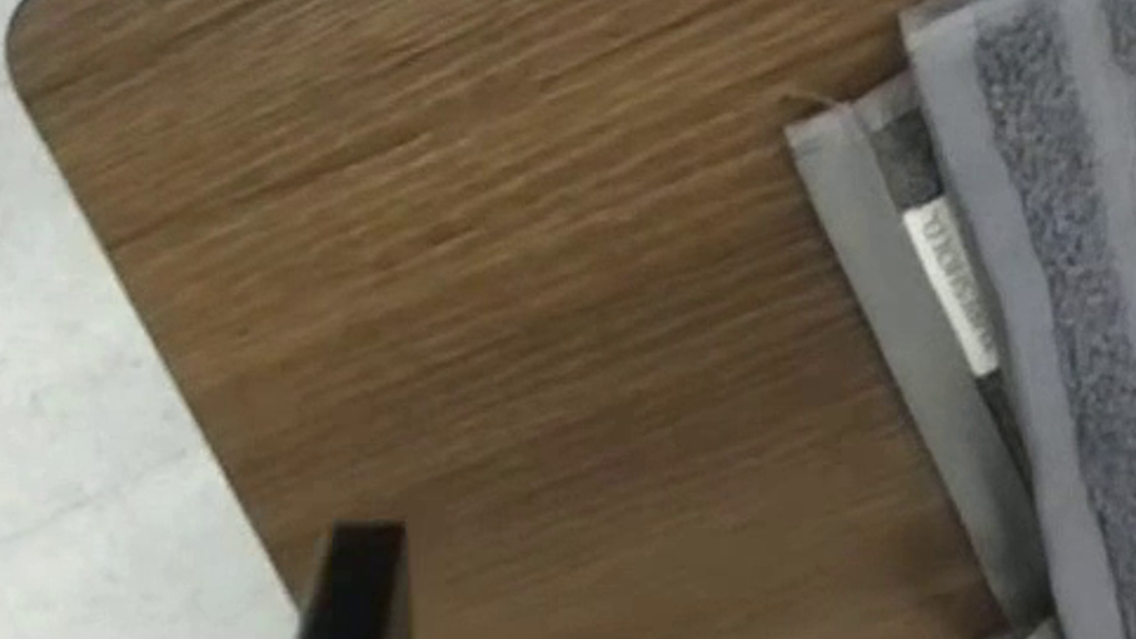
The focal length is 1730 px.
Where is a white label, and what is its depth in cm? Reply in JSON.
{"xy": [936, 229], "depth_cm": 36.7}
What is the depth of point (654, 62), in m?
0.363
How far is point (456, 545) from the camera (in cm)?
38.9
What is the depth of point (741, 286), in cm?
37.2
